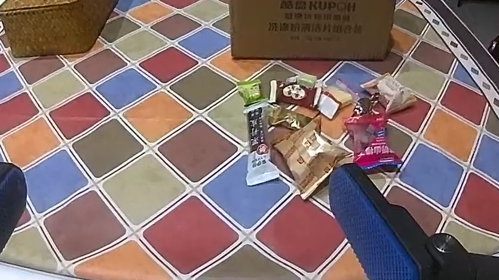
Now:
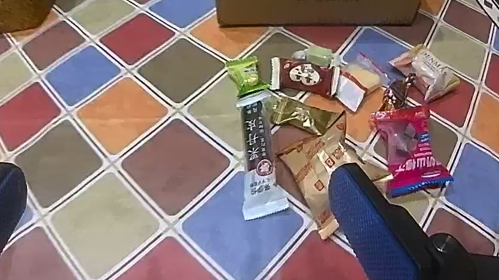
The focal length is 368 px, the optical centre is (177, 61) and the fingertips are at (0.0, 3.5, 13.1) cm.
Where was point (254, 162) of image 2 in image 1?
[255, 146]
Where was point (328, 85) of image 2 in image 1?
[312, 99]
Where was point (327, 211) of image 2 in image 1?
[306, 179]
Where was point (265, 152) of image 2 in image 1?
[263, 140]
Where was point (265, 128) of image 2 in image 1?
[263, 126]
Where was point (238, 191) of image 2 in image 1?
[243, 167]
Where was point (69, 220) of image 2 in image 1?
[116, 185]
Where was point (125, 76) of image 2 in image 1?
[160, 90]
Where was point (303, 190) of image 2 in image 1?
[289, 165]
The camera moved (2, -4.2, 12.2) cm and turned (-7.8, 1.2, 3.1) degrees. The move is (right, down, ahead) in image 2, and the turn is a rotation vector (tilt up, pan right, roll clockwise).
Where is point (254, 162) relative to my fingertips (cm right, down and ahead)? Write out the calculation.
Match in image 1: (255, 146)
Lens distortion: small
Corrected for the turn = (255, 146) rotated by (7.8, -1.2, -3.1) degrees = (248, 90)
Disparity in y = 90 - 162 = -72 px
Pixels from centre = 90 - 61 = 29 px
Depth = (focal length * move down - pixels from centre * move ahead) / disparity = (368 * (-4.2) - 29 * 12.2) / (-72) = (-1545.6 - 353.8) / (-72) = -1899.4 / (-72) = 26.4 cm
Right of the camera ≈ 5.7 cm
Down from the camera ≈ 7.6 cm
Offset = (right, down, depth) - fingertips = (5.7, 7.6, 26.4) - (0.0, 3.5, 13.1) = (5.7, 4.1, 13.3) cm
Would the fingertips close on that exact spot? no
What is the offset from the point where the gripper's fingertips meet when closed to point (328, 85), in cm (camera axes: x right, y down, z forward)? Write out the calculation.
Match in image 1: (312, 99)
Lens distortion: small
Corrected for the turn = (312, 99) rotated by (7.8, -1.2, -3.1) degrees = (303, 42)
Disparity in y = 42 - 85 = -43 px
Pixels from centre = 42 - 61 = -19 px
Depth = (focal length * move down - pixels from centre * move ahead) / disparity = (368 * (-4.2) - (-19) * 12.2) / (-43) = (-1545.6 - (-231.8)) / (-43) = -1313.8 / (-43) = 30.6 cm
Right of the camera ≈ 13.5 cm
Down from the camera ≈ 2.1 cm
Offset = (right, down, depth) - fingertips = (13.5, 2.1, 30.6) - (0.0, 3.5, 13.1) = (13.5, -1.4, 17.5) cm
Would the fingertips close on that exact spot? no
